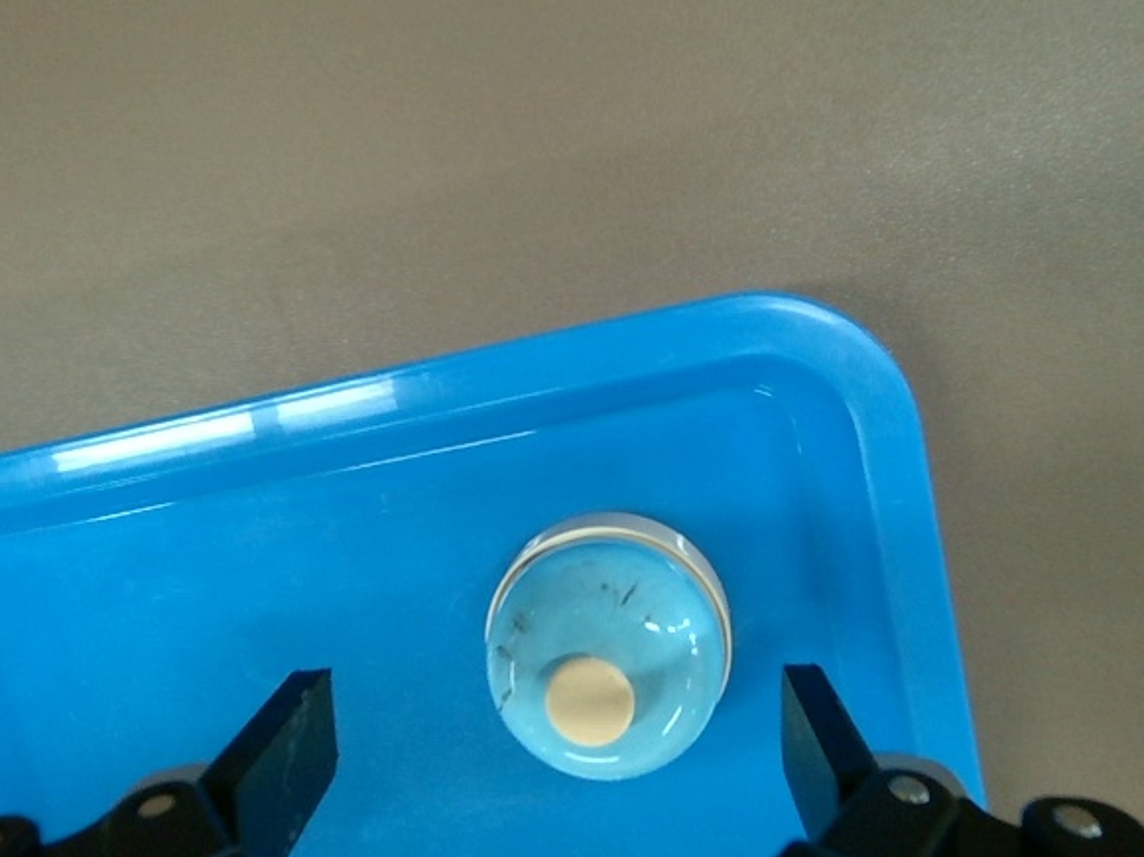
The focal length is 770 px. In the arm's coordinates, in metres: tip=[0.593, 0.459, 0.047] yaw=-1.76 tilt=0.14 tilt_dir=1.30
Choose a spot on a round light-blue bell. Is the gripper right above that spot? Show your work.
Round light-blue bell: at (605, 645)
Spot straight below the gripper: (559, 676)
Gap right in the image ~ 0.010 m
Gap up in the image ~ 0.005 m
Image right, in the arm's axes = (cos(yaw), sin(yaw)) = (cos(-1.76), sin(-1.76)) = (-0.188, -0.982)
Image up, in the arm's axes = (-sin(yaw), cos(yaw)) = (0.982, -0.188)
Move = gap right * image right + gap up * image up = 0.010 * (-0.188, -0.982) + 0.005 * (0.982, -0.188) = (0.003, -0.011) m
Target = tip + move = (0.593, 0.459) + (0.003, -0.011) = (0.596, 0.448) m
Distance to move = sqrt(0.003**2 + (-0.011)**2) = 0.011 m
Lined up (within 0.02 m)? 0.011 < 0.02, so yes
